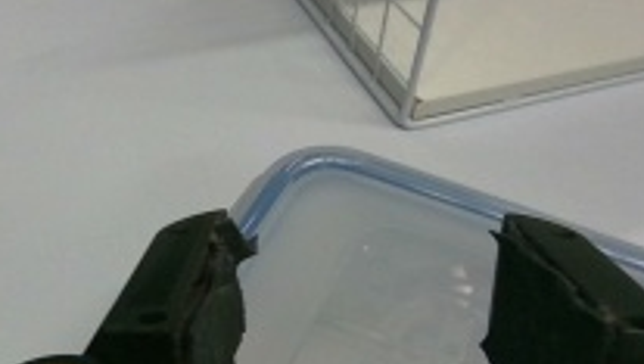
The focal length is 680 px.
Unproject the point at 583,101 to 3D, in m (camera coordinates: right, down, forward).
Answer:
(0.123, -0.037, 0.326)

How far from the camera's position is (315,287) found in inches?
9.04

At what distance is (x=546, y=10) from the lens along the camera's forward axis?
1.167 feet

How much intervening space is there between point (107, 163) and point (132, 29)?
9.5 cm

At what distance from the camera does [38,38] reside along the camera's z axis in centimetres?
32.0

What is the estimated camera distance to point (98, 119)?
28.2cm

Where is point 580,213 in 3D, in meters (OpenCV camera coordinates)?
(0.102, 0.013, 0.271)

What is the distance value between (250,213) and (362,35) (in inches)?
4.59

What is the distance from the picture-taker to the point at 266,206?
0.254 meters

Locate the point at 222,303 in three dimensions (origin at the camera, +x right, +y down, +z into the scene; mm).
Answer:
(-13, 16, 89)

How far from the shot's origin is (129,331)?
0.072 metres

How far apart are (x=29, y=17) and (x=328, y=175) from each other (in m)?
0.175

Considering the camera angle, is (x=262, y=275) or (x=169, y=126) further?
(x=169, y=126)

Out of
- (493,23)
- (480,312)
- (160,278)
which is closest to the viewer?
(160,278)

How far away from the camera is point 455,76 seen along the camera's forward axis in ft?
1.012

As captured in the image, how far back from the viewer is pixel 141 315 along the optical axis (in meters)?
0.075

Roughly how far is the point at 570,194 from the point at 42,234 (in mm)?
205

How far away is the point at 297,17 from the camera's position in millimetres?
355

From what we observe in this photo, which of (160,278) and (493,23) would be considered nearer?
(160,278)

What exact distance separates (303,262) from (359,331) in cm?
3.4

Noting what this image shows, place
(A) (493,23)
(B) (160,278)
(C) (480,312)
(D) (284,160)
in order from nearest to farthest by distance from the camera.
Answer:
(B) (160,278), (C) (480,312), (D) (284,160), (A) (493,23)

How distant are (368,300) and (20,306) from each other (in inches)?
4.50

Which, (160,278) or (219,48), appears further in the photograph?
(219,48)
